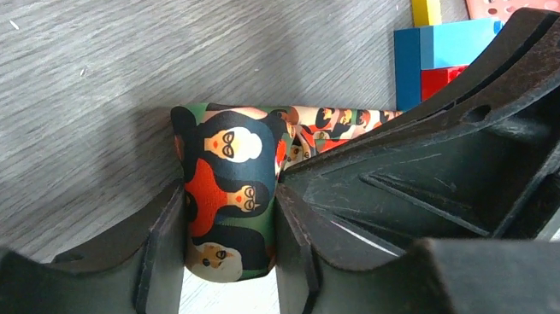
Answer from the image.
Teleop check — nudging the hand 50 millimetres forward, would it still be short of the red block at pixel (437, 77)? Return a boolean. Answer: true
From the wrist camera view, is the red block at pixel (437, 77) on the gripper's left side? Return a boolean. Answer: false
